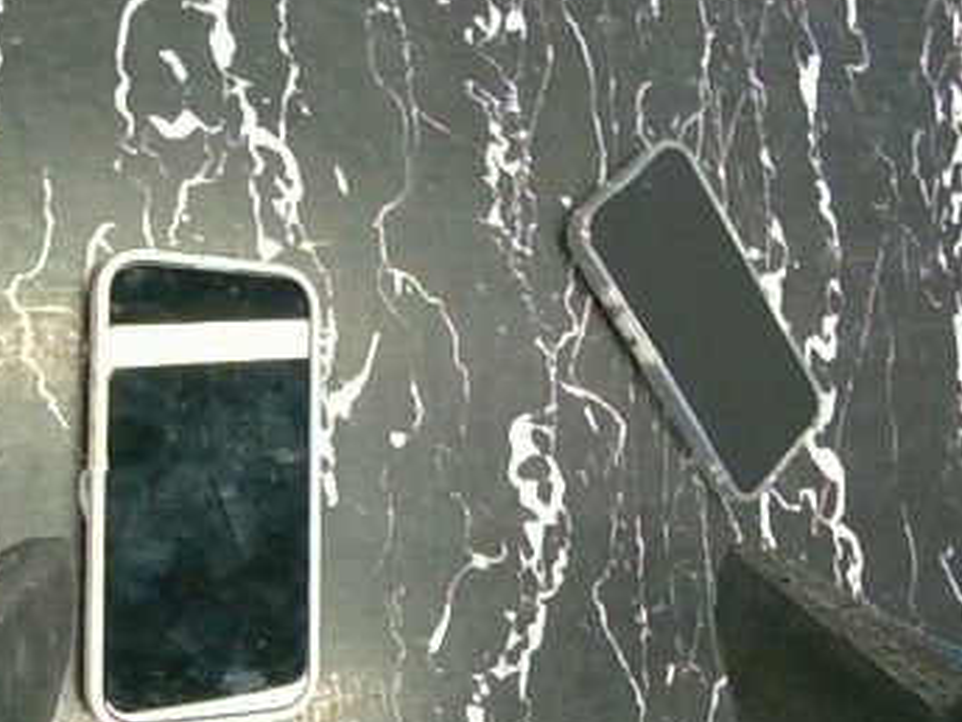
Quick sanity check: is the phone case near 580,228 closer than 0.6 m to the end effector tips? True or false?
true
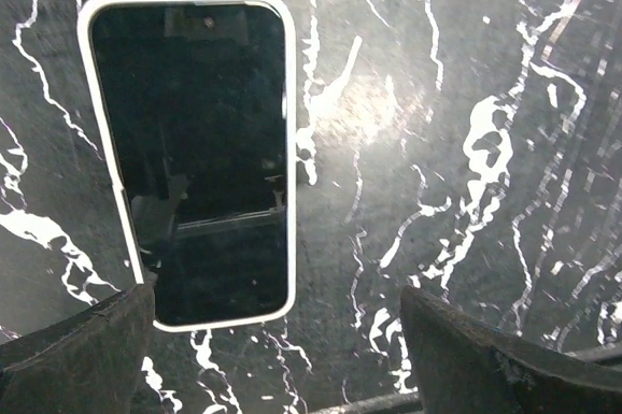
Quick sanity check: is the phone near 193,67 closer than 0.2 m to the end effector tips? True or false?
true
